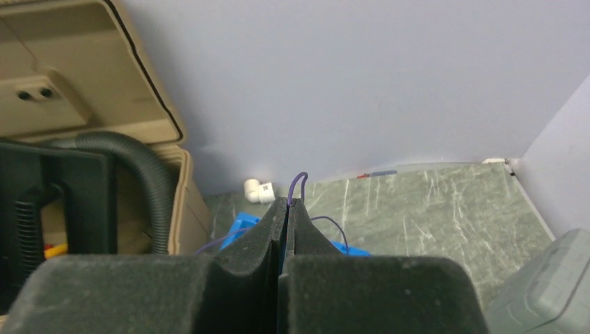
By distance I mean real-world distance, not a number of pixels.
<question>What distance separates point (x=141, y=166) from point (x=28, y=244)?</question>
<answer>approximately 17.3 cm</answer>
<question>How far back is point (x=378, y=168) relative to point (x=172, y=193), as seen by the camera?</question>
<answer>approximately 18.5 cm</answer>
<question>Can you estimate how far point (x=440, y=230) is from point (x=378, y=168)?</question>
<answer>approximately 16.6 cm</answer>
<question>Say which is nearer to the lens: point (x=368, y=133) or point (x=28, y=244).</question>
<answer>point (x=28, y=244)</answer>
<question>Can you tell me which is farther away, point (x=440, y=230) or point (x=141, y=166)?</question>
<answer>point (x=440, y=230)</answer>
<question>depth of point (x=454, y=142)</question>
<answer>approximately 58.1 cm</answer>
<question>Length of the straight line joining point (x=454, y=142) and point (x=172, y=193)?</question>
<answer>approximately 51.3 cm</answer>
